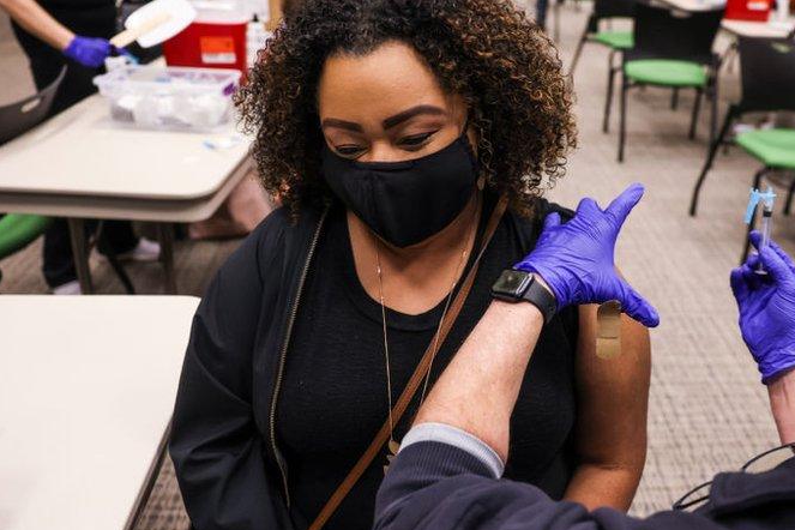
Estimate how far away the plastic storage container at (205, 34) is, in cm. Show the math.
Edge pixels: (161, 46), (247, 46)
Actual size ≈ 30.0 cm
Size in pixels = 247 - 161 = 86 px
Focal length ≈ 740 px
Distance = focal length · actual size / size in pixels = 740 · 30.0 / 86 = 258.1 cm
